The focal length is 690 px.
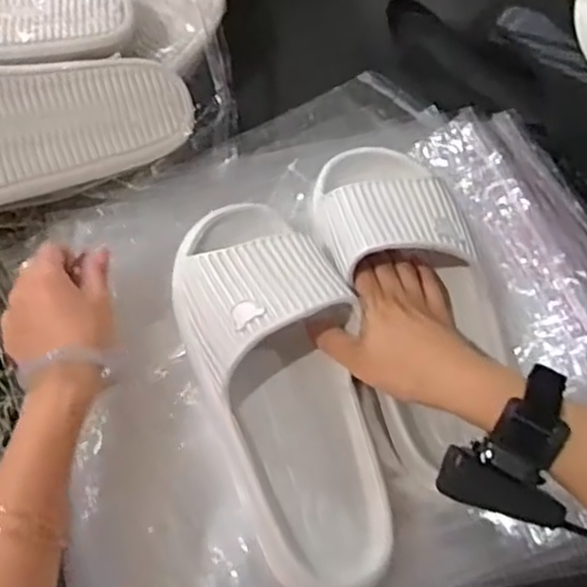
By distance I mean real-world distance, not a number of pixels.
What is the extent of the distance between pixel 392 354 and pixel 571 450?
0.373 ft

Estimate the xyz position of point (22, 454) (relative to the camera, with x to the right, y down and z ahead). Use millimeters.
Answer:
(-153, 90, 383)

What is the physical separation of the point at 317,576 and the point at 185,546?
88 mm

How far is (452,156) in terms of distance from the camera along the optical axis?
0.582 m

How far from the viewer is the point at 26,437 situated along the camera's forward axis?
0.390 metres

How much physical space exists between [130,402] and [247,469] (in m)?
0.105

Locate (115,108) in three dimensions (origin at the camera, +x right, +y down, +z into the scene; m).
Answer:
(-0.145, -0.150, 0.538)

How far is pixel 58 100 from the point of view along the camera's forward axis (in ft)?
1.718

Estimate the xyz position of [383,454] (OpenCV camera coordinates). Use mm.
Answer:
(62, 111, 497)

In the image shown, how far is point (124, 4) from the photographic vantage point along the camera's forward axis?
56.2 cm

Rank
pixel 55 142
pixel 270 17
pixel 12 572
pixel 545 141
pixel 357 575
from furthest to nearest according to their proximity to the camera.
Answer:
pixel 270 17, pixel 545 141, pixel 55 142, pixel 357 575, pixel 12 572

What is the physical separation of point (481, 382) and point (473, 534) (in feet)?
0.361

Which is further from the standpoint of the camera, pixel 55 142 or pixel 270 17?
pixel 270 17

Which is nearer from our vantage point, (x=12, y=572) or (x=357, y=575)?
(x=12, y=572)

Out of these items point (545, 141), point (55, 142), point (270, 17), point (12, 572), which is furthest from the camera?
point (270, 17)

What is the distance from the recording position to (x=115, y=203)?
0.552 m

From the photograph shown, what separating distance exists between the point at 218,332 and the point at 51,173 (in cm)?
19.1

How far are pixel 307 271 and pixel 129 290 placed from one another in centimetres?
14.3

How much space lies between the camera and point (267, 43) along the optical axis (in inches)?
27.27

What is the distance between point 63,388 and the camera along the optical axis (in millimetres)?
405

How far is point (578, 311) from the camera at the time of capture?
509 mm

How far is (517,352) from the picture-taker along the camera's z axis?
523mm

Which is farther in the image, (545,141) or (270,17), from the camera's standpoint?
(270,17)
